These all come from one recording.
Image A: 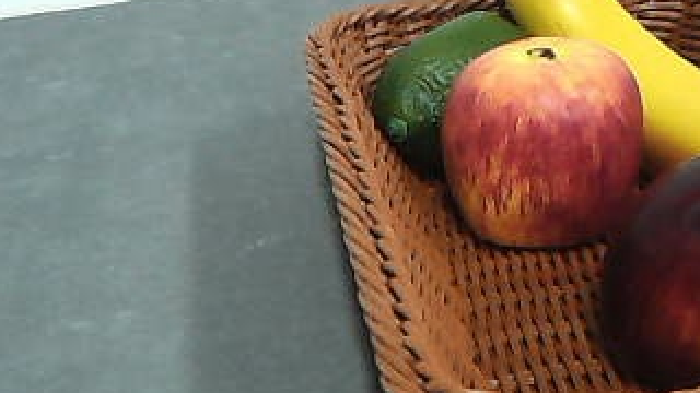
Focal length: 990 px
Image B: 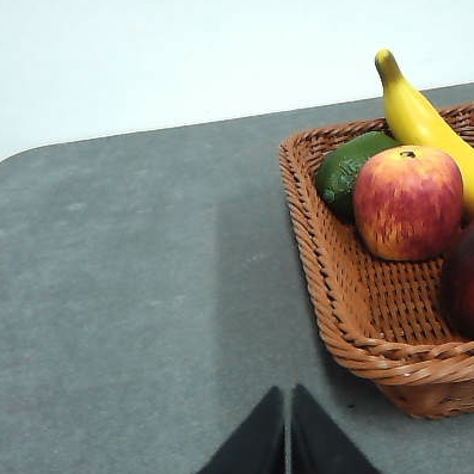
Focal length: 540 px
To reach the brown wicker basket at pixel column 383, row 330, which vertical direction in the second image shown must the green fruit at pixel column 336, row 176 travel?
down
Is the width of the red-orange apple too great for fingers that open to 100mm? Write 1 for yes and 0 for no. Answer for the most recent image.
0
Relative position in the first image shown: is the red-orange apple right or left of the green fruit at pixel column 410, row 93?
right
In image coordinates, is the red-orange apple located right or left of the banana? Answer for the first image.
left
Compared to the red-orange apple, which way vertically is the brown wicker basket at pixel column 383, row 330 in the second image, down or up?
down
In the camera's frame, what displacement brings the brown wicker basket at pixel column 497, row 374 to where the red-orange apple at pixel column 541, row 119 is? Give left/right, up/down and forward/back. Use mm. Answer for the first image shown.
17mm to the right, 81mm up, 15mm forward
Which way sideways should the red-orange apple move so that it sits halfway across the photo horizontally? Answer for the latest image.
left
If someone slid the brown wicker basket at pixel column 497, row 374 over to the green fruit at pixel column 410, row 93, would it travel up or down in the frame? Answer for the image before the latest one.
up
